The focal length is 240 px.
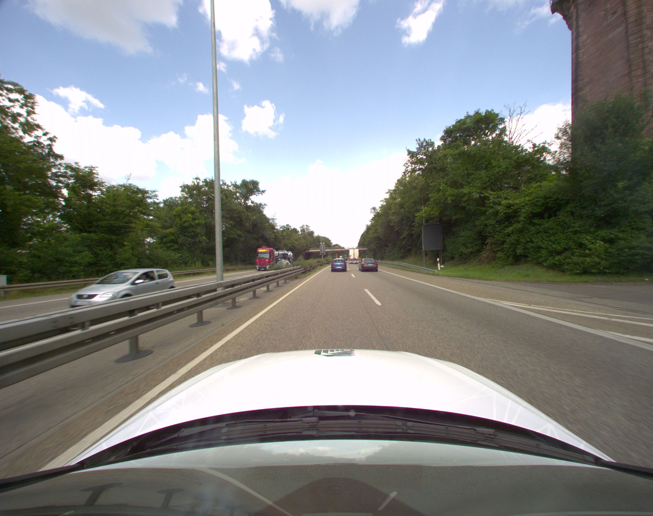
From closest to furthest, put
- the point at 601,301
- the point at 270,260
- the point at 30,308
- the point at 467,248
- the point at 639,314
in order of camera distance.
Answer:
the point at 639,314 → the point at 601,301 → the point at 30,308 → the point at 467,248 → the point at 270,260

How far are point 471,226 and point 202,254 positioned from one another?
38447 millimetres

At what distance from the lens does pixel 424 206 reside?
1120 inches

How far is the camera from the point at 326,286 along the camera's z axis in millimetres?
13852

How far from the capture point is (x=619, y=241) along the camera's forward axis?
10.5 meters

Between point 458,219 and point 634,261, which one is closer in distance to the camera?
point 634,261

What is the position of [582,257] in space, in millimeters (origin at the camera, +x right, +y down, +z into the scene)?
(11520, 48, 11194)

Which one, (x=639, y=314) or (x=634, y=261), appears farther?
(x=634, y=261)

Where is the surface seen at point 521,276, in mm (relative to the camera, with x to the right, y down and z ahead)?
(10272, 1038, 13198)

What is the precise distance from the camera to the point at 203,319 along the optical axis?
6.98m

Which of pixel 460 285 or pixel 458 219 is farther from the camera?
pixel 458 219

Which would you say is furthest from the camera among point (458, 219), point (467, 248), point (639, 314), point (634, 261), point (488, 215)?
point (458, 219)

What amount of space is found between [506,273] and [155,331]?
676 inches

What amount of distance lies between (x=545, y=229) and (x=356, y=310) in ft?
41.0

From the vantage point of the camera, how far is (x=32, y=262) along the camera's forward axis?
16188 millimetres

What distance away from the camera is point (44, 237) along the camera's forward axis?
19922 mm

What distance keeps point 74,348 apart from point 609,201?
16861 mm

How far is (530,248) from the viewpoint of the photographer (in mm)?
14097

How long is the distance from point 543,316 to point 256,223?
160 feet

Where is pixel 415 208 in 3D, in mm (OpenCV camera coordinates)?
(10018, -5657, 29080)

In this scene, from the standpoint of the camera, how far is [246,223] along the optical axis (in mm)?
47787

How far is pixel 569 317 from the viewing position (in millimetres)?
6074

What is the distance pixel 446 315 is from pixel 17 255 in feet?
82.4
